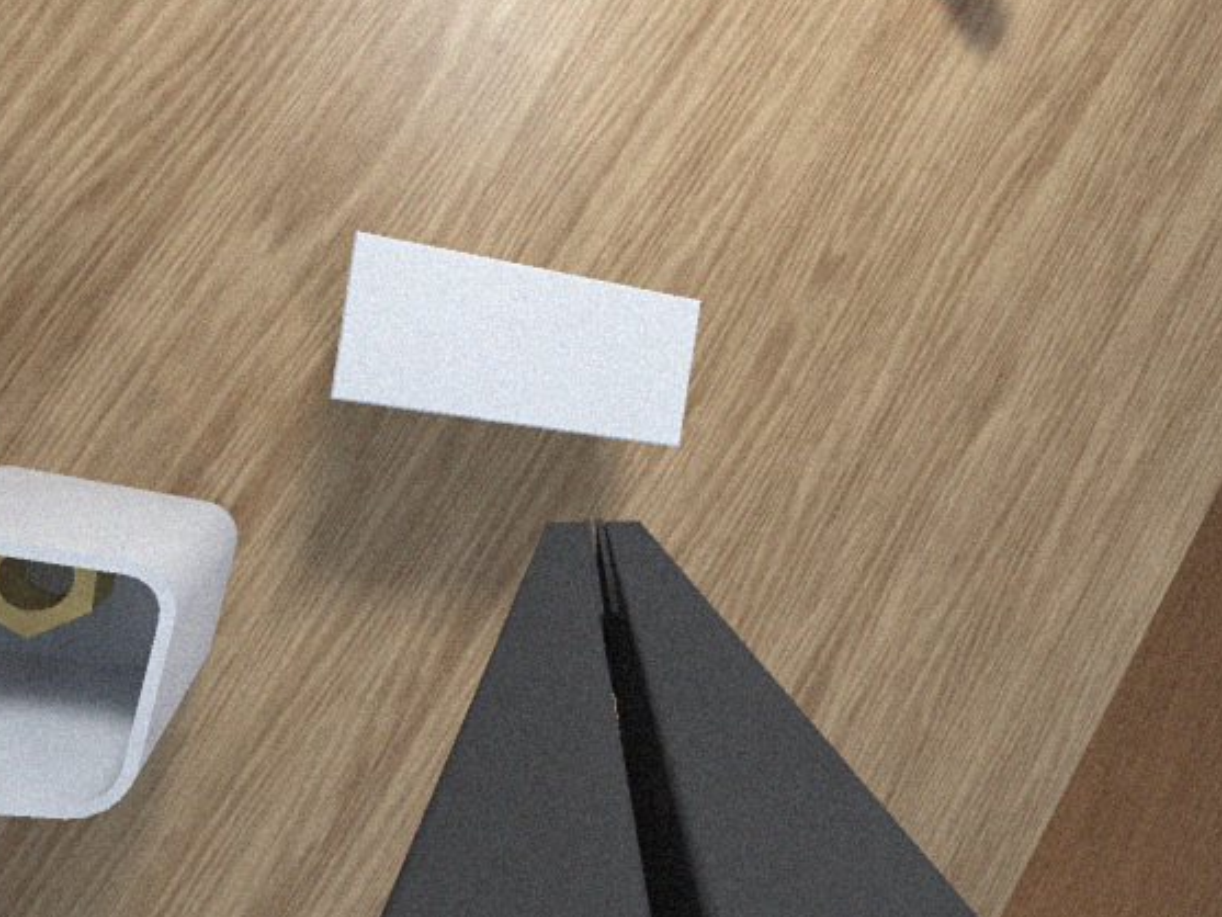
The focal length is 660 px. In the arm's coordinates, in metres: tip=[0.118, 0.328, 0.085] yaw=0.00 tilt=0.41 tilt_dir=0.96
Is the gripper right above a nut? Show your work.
Nut: pixel (29, 602)
Where the gripper would land: (461, 450)
Error right in the image ≈ -0.162 m
Error up in the image ≈ -0.048 m
Image right, in the arm's axes = (cos(yaw), sin(yaw)) = (cos(0.00), sin(0.00)) = (1.000, 0.000)
Image up, in the arm's axes = (-sin(yaw), cos(yaw)) = (0.000, 1.000)
Move = error right × image right + error up × image up = -0.162 × (1.000, 0.000) + (-0.048) × (0.000, 1.000) = (-0.162, -0.048) m
Goal = tip + move = (0.118, 0.328) + (-0.162, -0.048) = (-0.044, 0.280) m
Distance to move = √((-0.162)² + (-0.048)²) = 0.169 m
Lined up (within 0.02 m)? 0.169 ≥ 0.02, so no
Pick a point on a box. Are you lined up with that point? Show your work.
Box: pixel (512, 343)
Where the gripper would land: (461, 450)
Error right in the image ≈ 0.007 m
Error up in the image ≈ 0.044 m
Image right, in the arm's axes = (cos(yaw), sin(yaw)) = (cos(0.00), sin(0.00)) = (1.000, 0.000)
Image up, in the arm's axes = (-sin(yaw), cos(yaw)) = (0.000, 1.000)
Move = error right × image right + error up × image up = 0.007 × (1.000, 0.000) + 0.044 × (0.000, 1.000) = (0.007, 0.044) m
Goal = tip + move = (0.118, 0.328) + (0.007, 0.044) = (0.125, 0.372) m
Distance to move = √(0.007² + 0.044²) = 0.045 m
Lined up (within 0.02 m)? 0.045 ≥ 0.02, so no
